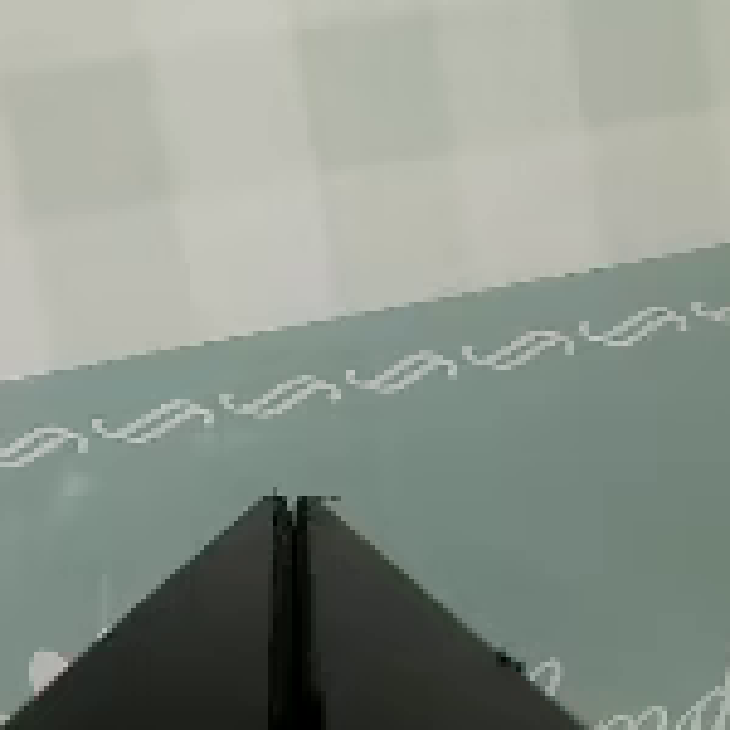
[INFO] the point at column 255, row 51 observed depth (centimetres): 31
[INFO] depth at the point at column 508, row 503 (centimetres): 33
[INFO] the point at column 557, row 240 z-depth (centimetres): 33
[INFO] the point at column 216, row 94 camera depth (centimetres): 31
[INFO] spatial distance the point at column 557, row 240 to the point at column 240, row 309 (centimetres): 9
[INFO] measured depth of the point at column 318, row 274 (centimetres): 32
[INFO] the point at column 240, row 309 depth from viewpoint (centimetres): 31
